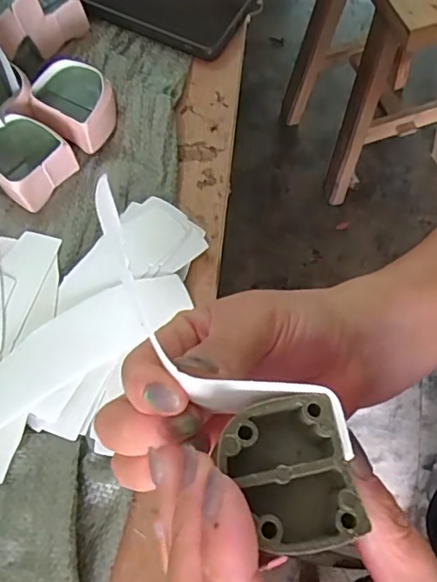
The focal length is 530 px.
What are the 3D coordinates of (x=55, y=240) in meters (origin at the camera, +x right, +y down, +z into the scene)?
(-0.099, -0.031, 0.328)

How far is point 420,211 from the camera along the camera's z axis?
3.637 feet

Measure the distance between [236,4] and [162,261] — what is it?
0.810 feet

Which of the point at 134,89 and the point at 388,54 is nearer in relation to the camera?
the point at 134,89

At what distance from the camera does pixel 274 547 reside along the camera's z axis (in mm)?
142

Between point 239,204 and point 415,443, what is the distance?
2.659 feet

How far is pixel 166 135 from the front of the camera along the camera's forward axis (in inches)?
13.88

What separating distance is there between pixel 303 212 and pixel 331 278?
0.157 meters

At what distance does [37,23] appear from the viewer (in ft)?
1.231

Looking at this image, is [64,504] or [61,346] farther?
[61,346]

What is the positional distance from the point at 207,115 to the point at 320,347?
0.715 ft

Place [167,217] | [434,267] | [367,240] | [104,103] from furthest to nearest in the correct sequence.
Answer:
[367,240], [104,103], [167,217], [434,267]

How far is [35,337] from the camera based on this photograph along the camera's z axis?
0.974ft

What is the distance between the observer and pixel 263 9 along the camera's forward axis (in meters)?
1.416

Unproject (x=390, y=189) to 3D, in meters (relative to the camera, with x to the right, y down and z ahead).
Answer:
(0.368, -0.218, 1.126)

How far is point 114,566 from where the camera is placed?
0.256 meters

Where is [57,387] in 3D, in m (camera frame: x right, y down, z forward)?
(-0.086, 0.052, 0.286)

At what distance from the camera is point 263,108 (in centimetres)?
124.8

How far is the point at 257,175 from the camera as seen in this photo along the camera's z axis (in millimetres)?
1166

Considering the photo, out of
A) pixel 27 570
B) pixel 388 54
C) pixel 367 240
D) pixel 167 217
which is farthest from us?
pixel 367 240

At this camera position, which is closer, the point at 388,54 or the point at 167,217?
the point at 167,217

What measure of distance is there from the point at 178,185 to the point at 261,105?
983 millimetres
